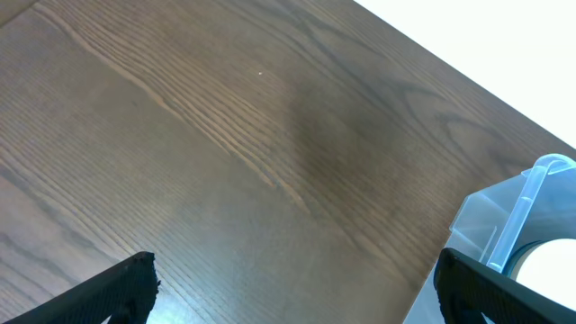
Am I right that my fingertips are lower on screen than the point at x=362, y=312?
no
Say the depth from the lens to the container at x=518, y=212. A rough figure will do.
29 centimeters
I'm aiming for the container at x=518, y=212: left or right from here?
right
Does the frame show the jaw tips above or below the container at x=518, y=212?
below
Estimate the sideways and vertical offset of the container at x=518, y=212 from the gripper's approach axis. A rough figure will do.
23 centimeters to the right and 10 centimeters down
